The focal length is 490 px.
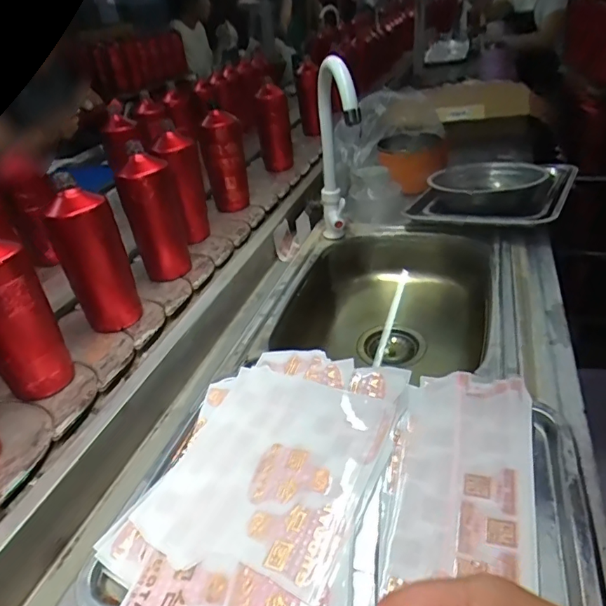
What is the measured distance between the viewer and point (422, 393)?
0.51 metres

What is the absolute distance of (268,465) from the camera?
47.8cm

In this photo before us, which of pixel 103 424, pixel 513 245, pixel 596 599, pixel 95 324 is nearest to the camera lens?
pixel 596 599

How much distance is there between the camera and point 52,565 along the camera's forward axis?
0.46m

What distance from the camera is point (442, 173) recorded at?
3.176 feet

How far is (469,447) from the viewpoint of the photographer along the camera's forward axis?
476mm

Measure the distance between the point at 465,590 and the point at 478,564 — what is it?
0.19 meters

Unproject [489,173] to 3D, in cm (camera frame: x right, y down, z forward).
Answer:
(36.6, -25.4, 95.7)

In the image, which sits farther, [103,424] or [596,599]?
[103,424]

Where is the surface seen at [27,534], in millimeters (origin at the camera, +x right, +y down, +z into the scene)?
(-246, 207, 436)

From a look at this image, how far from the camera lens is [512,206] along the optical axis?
0.83m

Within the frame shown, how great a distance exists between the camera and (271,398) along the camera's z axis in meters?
0.56

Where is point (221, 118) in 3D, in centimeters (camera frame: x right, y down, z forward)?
(-15.6, -35.2, 93.4)

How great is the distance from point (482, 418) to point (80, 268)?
0.52m

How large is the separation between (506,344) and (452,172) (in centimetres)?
49.2

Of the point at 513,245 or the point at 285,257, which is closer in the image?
the point at 513,245

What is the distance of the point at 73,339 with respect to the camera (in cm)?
69.3

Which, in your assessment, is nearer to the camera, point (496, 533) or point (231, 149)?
point (496, 533)

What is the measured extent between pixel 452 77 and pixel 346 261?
1554 mm

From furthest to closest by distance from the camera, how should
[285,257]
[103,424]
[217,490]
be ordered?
1. [285,257]
2. [103,424]
3. [217,490]

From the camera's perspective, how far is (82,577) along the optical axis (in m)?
0.40

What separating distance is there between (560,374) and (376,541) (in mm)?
285

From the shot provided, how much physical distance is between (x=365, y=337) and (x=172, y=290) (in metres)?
0.31
